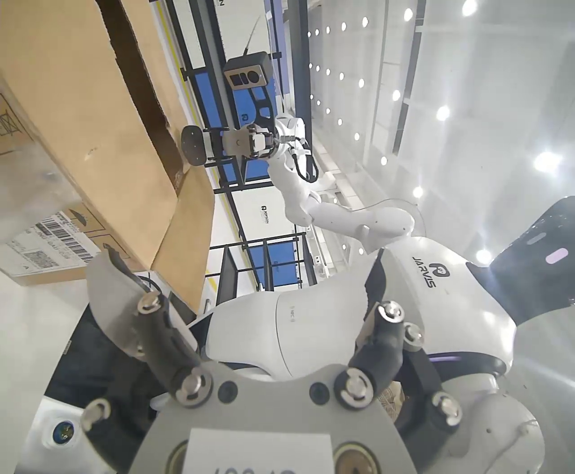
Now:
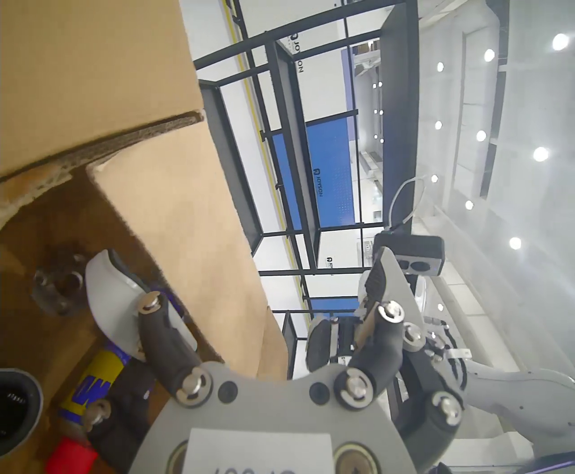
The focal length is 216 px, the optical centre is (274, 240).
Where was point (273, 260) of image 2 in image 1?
hidden
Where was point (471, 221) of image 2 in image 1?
[384, 176]
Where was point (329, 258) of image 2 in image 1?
[263, 207]
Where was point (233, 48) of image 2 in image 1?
out of view
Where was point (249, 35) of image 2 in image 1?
out of view
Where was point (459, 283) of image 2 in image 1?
hidden
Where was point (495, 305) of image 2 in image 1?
hidden
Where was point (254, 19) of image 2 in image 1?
out of view
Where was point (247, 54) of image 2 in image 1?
out of view
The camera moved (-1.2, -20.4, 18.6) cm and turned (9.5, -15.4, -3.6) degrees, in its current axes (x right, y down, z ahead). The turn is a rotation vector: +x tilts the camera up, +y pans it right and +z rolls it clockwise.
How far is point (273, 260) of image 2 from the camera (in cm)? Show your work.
Same point in image 1: hidden, so can't triangulate
Depth ≈ 293.6 cm
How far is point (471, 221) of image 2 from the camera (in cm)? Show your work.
Same point in image 1: (384, 176)
Lens distortion: too large to triangulate
Depth ≈ 400.5 cm
